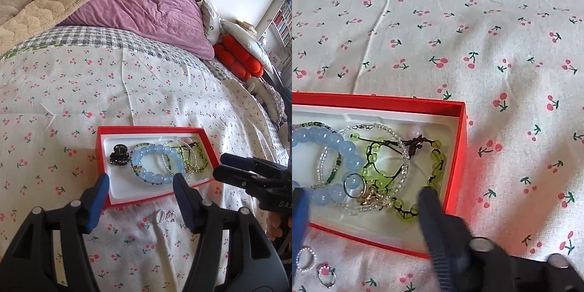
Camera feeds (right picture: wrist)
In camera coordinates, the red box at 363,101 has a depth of 179 millimeters.
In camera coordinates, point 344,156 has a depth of 175 millimeters.
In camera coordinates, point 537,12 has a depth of 239 millimeters.
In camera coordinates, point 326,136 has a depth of 178 millimeters.
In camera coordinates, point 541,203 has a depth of 173 millimeters.
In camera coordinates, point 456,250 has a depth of 80 millimeters.
